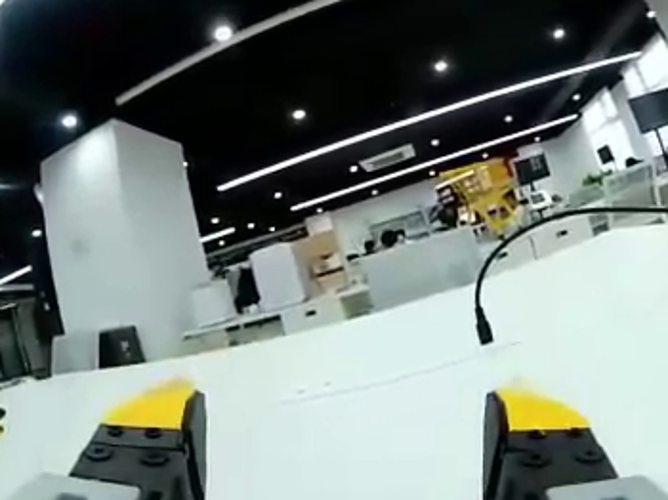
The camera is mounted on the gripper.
1. In terms of distance to the camera, which is greater: the point at (x=125, y=125) or the point at (x=560, y=42)?
the point at (x=560, y=42)
2. Camera-to-point at (x=88, y=430) range (meters)? Round it.
approximately 0.5 metres
3. Distance of the point at (x=438, y=327) from camera < 0.5 metres? (Y/N)
N
4. Depth to the point at (x=224, y=14), please. (in meters) Round it.
approximately 2.5 metres
5. I'd like the distance from the camera to the point at (x=411, y=21). (in meters) Round it.
approximately 3.2 metres
